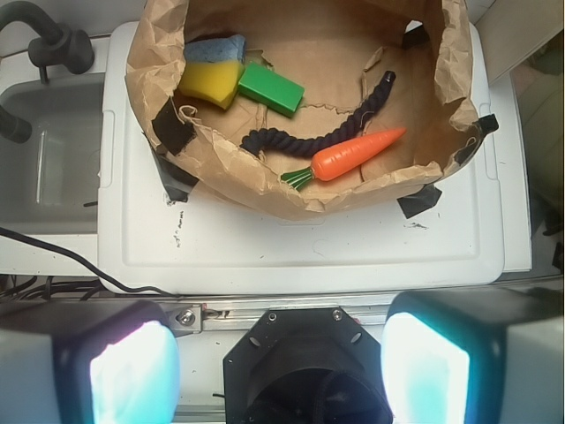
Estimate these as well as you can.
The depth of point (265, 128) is 27.6 cm.
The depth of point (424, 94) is 28.3 cm.
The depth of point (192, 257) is 28.8 cm.
